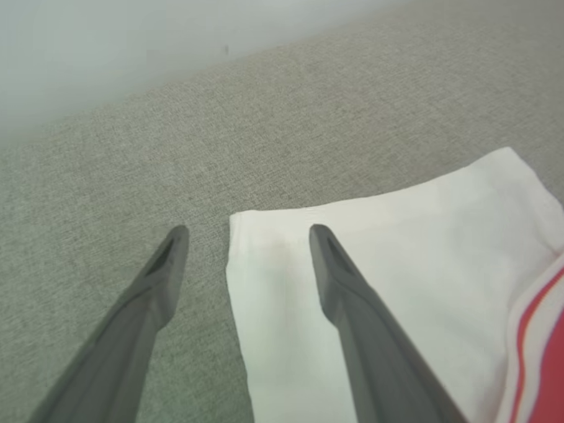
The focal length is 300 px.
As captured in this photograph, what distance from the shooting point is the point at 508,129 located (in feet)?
0.706

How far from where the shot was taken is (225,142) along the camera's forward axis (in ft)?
0.575

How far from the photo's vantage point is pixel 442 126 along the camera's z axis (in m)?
0.207

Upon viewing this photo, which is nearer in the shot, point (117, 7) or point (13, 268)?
point (13, 268)

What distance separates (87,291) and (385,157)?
0.553 feet

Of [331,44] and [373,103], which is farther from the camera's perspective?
[331,44]

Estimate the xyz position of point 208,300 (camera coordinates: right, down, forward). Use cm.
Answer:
(-3.0, 3.7, 12.2)

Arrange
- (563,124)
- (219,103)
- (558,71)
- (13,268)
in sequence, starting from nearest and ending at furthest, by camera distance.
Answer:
1. (13,268)
2. (219,103)
3. (563,124)
4. (558,71)

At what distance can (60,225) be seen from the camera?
130 mm

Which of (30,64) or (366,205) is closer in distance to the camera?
(366,205)

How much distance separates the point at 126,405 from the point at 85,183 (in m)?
0.126

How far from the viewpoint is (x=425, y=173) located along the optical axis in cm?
17.9

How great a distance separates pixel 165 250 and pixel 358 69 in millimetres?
210

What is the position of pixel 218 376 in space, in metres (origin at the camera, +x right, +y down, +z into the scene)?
(-0.023, 0.062, 0.107)

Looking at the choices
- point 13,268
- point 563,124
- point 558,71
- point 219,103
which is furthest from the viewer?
point 558,71

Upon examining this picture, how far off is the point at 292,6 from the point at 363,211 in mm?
333

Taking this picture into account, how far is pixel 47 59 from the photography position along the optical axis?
0.836 feet

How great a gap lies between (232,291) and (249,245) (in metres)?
0.023

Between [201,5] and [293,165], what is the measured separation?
0.251 metres

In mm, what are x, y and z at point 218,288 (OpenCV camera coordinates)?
(-27, 33, 126)

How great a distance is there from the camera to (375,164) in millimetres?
178

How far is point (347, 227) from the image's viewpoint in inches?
5.97

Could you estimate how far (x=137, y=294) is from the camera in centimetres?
7.4
